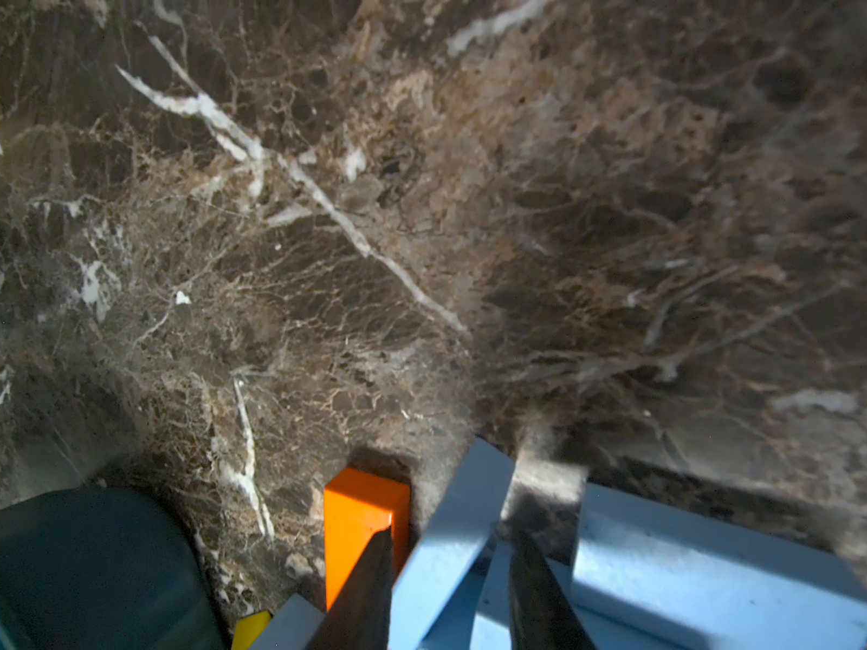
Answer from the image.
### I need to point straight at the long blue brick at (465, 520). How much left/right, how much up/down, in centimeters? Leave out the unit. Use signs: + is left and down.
[-0.4, -0.4]

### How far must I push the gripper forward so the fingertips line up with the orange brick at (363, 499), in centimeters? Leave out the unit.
2.6

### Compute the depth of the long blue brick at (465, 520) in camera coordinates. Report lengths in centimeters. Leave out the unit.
9.6

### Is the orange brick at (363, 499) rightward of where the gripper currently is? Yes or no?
No.

